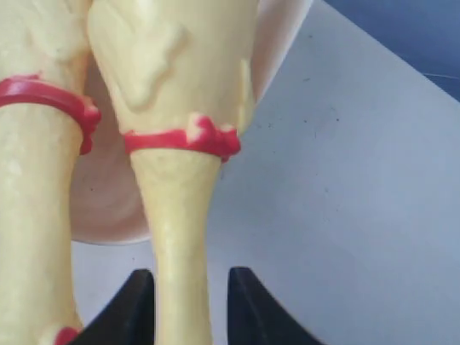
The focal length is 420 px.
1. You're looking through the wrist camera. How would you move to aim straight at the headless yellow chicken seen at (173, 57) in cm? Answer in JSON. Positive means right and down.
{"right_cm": -0.6, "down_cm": -6.2}
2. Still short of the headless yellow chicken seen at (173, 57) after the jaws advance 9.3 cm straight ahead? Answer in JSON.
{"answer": false}
